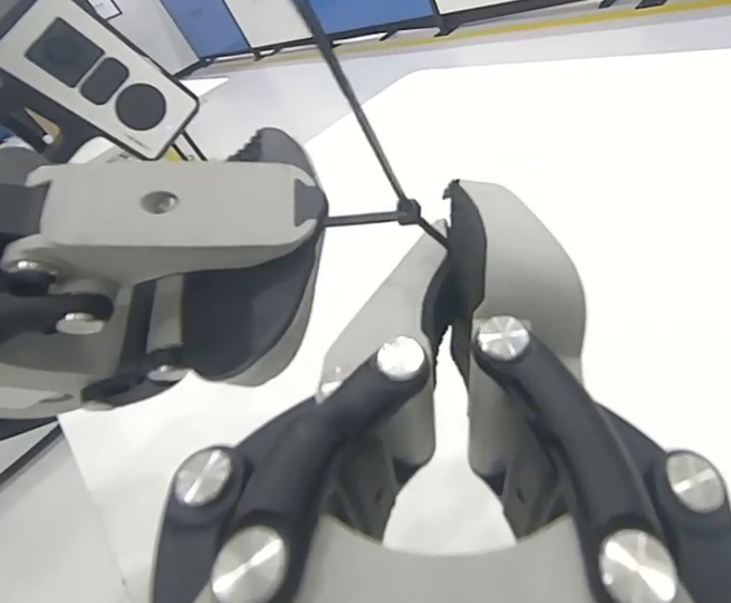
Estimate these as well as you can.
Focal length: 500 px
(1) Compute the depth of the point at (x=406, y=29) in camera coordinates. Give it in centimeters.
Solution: 279.6 centimeters.
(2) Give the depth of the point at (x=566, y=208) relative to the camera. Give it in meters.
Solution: Depth: 0.332 meters.
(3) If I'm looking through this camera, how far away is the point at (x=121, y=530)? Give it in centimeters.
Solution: That's 34.6 centimeters.
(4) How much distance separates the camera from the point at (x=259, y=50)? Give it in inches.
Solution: About 148.9 inches from the camera.
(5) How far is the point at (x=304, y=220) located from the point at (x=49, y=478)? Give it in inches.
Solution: I'd say 68.1 inches.
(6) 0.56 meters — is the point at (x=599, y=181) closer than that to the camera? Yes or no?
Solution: yes
